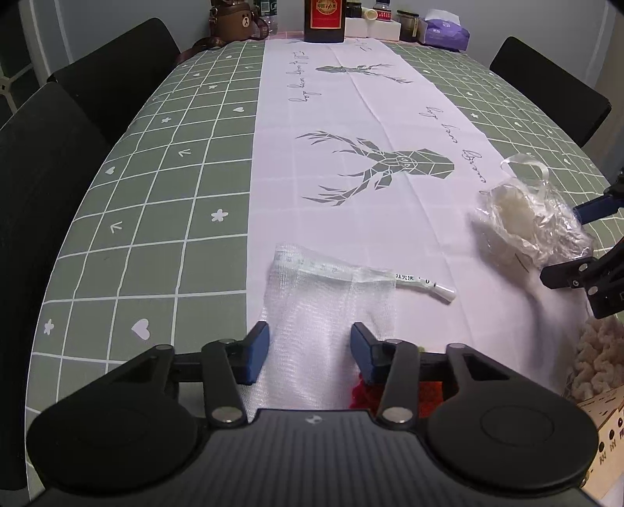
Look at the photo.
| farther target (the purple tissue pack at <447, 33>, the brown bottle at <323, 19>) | purple tissue pack |
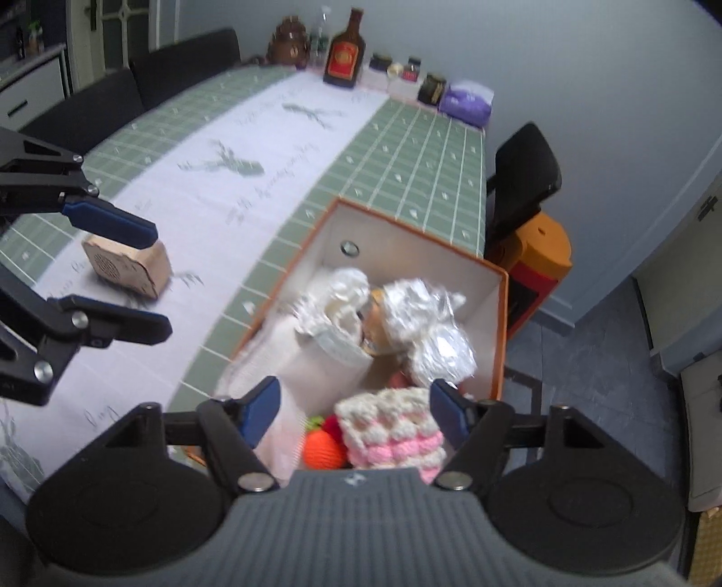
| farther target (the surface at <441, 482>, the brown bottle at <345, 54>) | brown bottle at <345, 54> |
